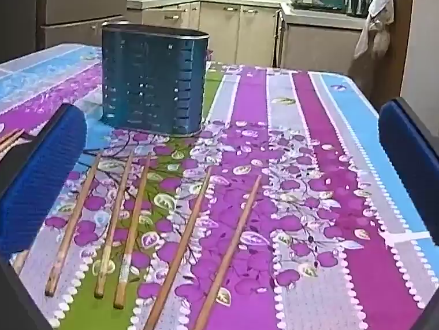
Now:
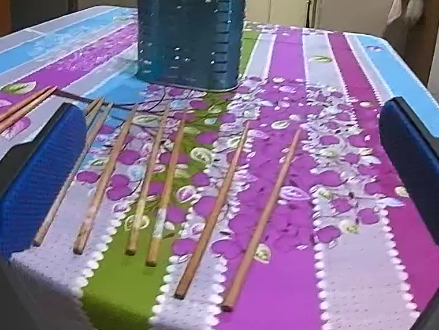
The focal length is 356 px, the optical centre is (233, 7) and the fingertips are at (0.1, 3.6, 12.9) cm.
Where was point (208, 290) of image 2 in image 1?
out of view
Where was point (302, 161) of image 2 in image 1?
[262, 206]
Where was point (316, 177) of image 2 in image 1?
[276, 222]
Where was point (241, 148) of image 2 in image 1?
[203, 194]
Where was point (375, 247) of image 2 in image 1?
[334, 289]
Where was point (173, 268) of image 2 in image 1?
[139, 310]
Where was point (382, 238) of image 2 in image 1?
[340, 280]
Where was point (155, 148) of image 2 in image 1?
[119, 194]
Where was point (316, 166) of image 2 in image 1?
[276, 211]
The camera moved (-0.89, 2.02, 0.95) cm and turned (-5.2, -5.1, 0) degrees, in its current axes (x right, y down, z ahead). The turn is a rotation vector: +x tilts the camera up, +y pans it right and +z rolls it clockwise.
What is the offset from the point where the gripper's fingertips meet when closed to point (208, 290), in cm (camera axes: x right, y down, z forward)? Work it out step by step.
Match in image 1: out of view, so can't triangulate
Estimated depth ≈ 16.4 cm
Right of the camera ≈ -1.5 cm
Down from the camera ≈ 17.0 cm
From the fingertips = (right, down, depth) - fingertips = (-1.5, 17.0, 16.4) - (0.1, 3.6, 12.9) = (-1.6, 13.4, 3.5) cm
Would the fingertips close on that exact spot? no
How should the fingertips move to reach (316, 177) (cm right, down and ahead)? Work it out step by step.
Match in image 1: (276, 222)
Lens distortion: too large to triangulate
Estimated depth ≈ 29.0 cm
Right of the camera ≈ 7.5 cm
Down from the camera ≈ 15.4 cm
From the fingertips = (right, down, depth) - fingertips = (7.5, 15.4, 29.0) - (0.1, 3.6, 12.9) = (7.4, 11.8, 16.1) cm
Would the fingertips close on that exact spot? no
